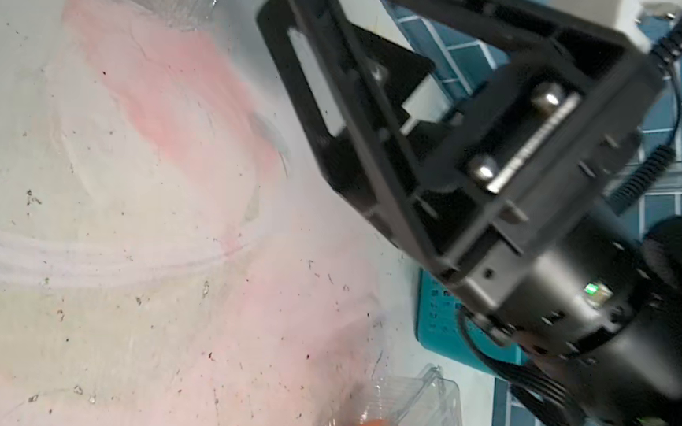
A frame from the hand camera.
Q1. Distance of point [602, 401] from the lens in meters?
A1. 0.178

Q2. What's the camera's distance to point [308, 294] in meters?
A2. 0.390

Q3. In this image, is point [591, 73] over 0.08 meters away from the camera?
A3. Yes

Q4. For this image, determine the depth of point [534, 290]. Report lengths in meters.
A4. 0.166

Q5. Find the distance between point [168, 223] and the camera. Report lengths in meters.
A5. 0.275

Q6. From the camera's point of view, is point [546, 104] or point [79, 75] farther away?
A6. point [79, 75]

